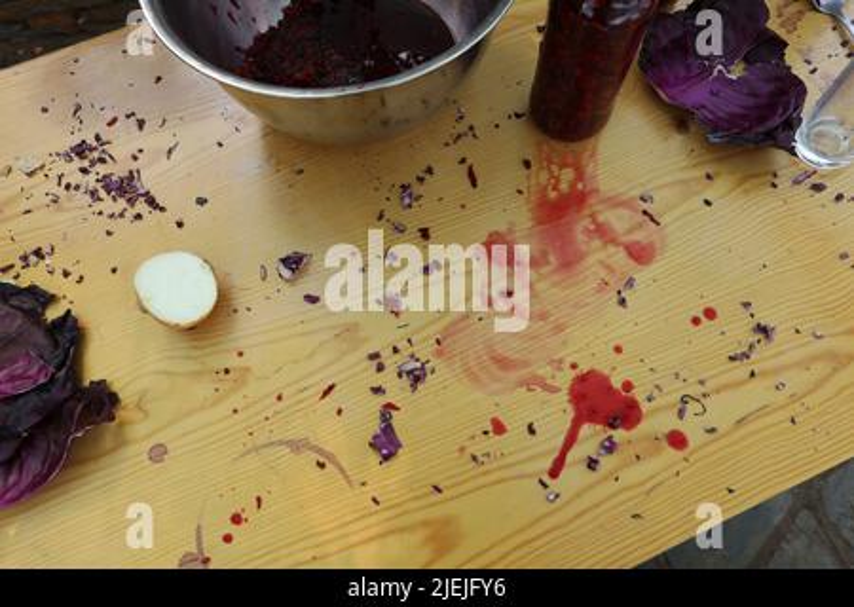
the small cabbage scrap at pixel x=386, y=437 real width (inches):
0.8
the small cabbage scrap at pixel x=386, y=437 depth from viewpoint (inches):
32.6
